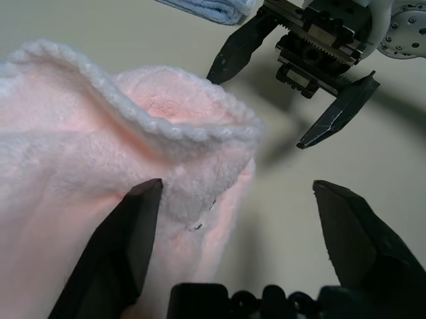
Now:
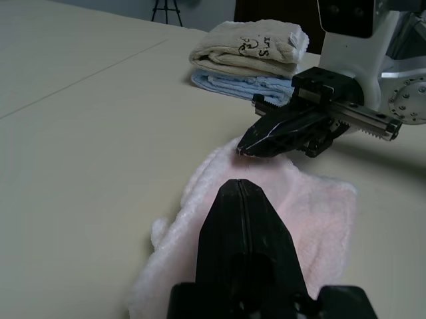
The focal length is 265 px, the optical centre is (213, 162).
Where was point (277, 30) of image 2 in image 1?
out of view
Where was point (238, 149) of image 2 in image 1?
moved
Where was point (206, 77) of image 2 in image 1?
out of view
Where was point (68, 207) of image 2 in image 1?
out of view
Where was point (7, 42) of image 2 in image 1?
out of view
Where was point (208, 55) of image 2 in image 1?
out of view
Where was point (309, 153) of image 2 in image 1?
moved
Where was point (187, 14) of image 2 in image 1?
out of view
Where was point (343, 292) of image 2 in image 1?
on the gripper
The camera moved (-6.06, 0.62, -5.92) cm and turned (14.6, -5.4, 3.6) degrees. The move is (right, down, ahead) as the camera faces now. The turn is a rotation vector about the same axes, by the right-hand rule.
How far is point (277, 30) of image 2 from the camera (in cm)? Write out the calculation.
In image 1: out of view, so can't triangulate
Depth by eye ≈ 39.0 cm
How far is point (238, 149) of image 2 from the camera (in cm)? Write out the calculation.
In image 1: it moved, so can't triangulate
Depth by eye ≈ 20.9 cm
